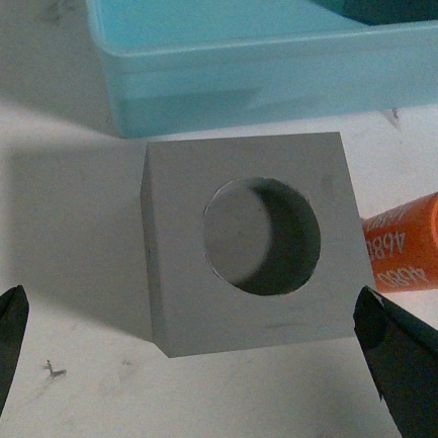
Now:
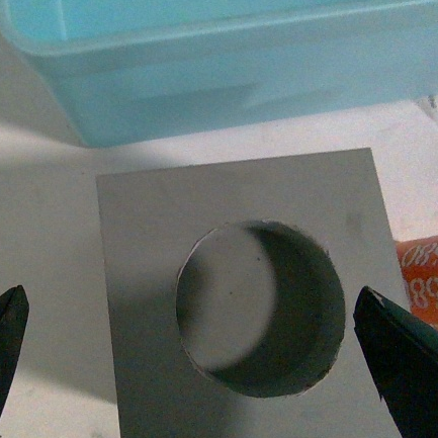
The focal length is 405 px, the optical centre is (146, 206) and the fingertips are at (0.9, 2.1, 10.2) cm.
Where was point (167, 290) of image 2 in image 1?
[197, 222]
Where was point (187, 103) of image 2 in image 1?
[206, 102]
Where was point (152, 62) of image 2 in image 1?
[188, 66]
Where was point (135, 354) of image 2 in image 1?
[176, 268]
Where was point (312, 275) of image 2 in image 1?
[297, 220]
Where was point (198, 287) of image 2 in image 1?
[217, 226]
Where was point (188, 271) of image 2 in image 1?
[210, 212]
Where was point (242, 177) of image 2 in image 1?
[248, 147]
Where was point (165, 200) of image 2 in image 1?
[195, 161]
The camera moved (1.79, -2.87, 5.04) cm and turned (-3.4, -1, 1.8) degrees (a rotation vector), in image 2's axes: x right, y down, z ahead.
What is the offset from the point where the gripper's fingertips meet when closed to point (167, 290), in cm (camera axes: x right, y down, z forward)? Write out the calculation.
In image 1: (197, 222)
Lens distortion: small
Without the rotation = (197, 222) rotated by (3.4, 1, -1.8) degrees = (204, 196)
Disparity in y = 196 − 290 = -94 px
Pixels from centre = 196 − 206 = -10 px
Depth = (focal length × move down − pixels from centre × move ahead) / disparity = (405 × (-2.87) − (-10) × 5.04) / (-94) = (-1162.35 − (-50.4)) / (-94) = -1111.95 / (-94) = 11.8 cm
Right of the camera = (x − centre x) × depth / focal length = (167 − 146) × 11.8 / 405 = 0.6 cm
Down from the camera = (y − centre y) × depth / focal length = (290 − 206) × 11.8 / 405 = 2.4 cm
Offset = (right, down, depth) − fingertips = (0.6, 2.4, 11.8) − (0.9, 2.1, 10.2) = (-0.3, 0.3, 1.6) cm
Between the fingers? maybe
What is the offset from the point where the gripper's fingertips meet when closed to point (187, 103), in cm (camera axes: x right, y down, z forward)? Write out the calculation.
In image 1: (206, 102)
Lens distortion: small
Without the rotation = (206, 102) rotated by (3.4, 1, -1.8) degrees = (211, 74)
Disparity in y = 74 − 103 = -29 px
Pixels from centre = 74 − 206 = -132 px
Depth = (focal length × move down − pixels from centre × move ahead) / disparity = (405 × (-2.87) − (-132) × 5.04) / (-29) = (-1162.35 − (-665.28)) / (-29) = -497.07 / (-29) = 17.1 cm
Right of the camera = (x − centre x) × depth / focal length = (187 − 146) × 17.1 / 405 = 1.7 cm
Down from the camera = (y − centre y) × depth / focal length = (103 − 206) × 17.1 / 405 = -4.3 cm
Offset = (right, down, depth) − fingertips = (1.7, -4.3, 17.1) − (0.9, 2.1, 10.2) = (0.8, -6.4, 6.9) cm
Between the fingers? no
